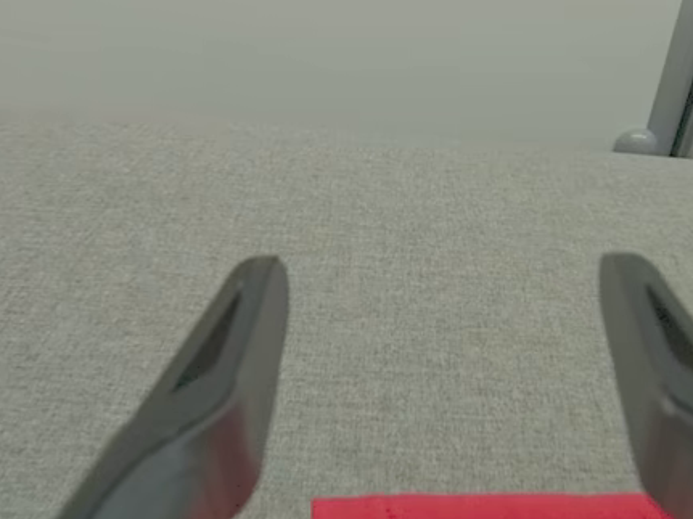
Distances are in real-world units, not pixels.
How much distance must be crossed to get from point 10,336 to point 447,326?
0.134 metres

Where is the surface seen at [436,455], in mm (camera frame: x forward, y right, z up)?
(214, 25, -53)

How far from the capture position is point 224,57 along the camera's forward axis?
71.3 centimetres

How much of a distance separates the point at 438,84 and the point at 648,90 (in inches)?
7.59

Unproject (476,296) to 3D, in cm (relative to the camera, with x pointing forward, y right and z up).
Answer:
(27.3, 4.6, -1.3)

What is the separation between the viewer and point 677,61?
661 millimetres

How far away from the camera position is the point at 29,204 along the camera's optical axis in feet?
1.057

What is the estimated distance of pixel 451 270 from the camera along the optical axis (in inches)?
11.28

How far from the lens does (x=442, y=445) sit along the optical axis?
217mm

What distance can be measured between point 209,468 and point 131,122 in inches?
13.39

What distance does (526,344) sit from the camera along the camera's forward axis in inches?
9.91

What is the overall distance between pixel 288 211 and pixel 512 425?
0.136 meters

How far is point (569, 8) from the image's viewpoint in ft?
2.120

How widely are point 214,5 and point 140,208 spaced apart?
419mm

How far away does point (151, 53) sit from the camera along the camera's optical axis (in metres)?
0.721

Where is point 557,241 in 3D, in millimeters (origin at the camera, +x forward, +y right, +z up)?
(304, 84, 7)

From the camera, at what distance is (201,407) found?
8.2cm

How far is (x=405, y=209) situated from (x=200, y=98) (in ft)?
1.506
